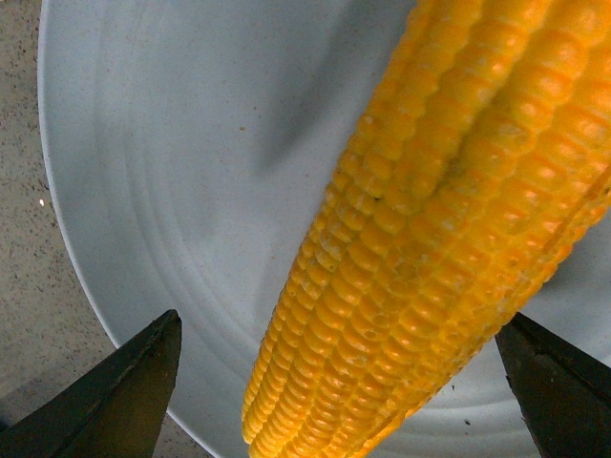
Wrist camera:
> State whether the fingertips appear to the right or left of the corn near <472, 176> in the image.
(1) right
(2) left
(2)
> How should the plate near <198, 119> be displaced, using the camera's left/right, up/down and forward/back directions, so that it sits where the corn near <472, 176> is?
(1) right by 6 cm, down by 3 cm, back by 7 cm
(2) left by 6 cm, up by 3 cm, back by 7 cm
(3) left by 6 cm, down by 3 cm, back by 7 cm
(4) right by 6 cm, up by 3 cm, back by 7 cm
(1)
